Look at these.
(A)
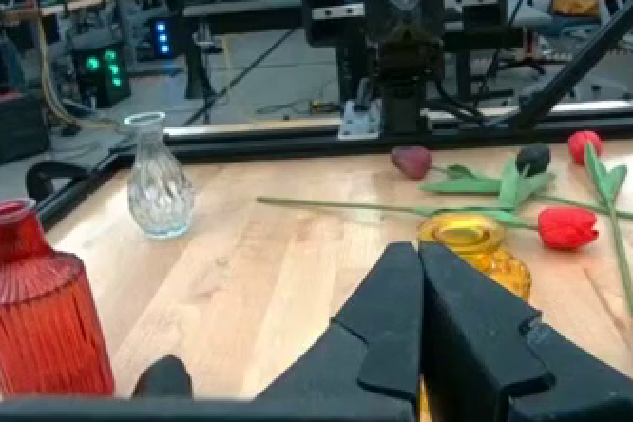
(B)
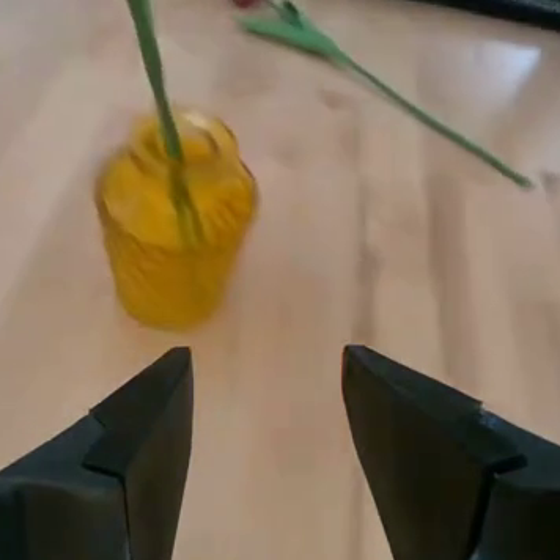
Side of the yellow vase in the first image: right.
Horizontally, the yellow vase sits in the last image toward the left.
